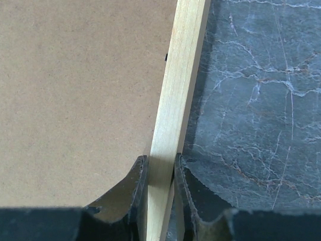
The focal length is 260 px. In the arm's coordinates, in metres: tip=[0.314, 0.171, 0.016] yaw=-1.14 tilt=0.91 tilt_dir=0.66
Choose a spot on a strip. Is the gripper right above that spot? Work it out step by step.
Strip: at (182, 66)
Where the gripper would land: (162, 161)
Gap right in the image ≈ 0.013 m
Gap up in the image ≈ 0.052 m
Image right, in the arm's axes = (cos(yaw), sin(yaw)) = (cos(-1.14), sin(-1.14)) = (0.418, -0.909)
Image up, in the arm's axes = (-sin(yaw), cos(yaw)) = (0.909, 0.418)
Move = gap right * image right + gap up * image up = 0.013 * (0.418, -0.909) + 0.052 * (0.909, 0.418) = (0.053, 0.010) m
New position = tip + move = (0.314, 0.171) + (0.053, 0.010) = (0.367, 0.181) m
Length of the move = sqrt(0.053^2 + 0.010^2) = 0.054 m
Lined up (within 0.02 m)? 0.054 >= 0.02, so no
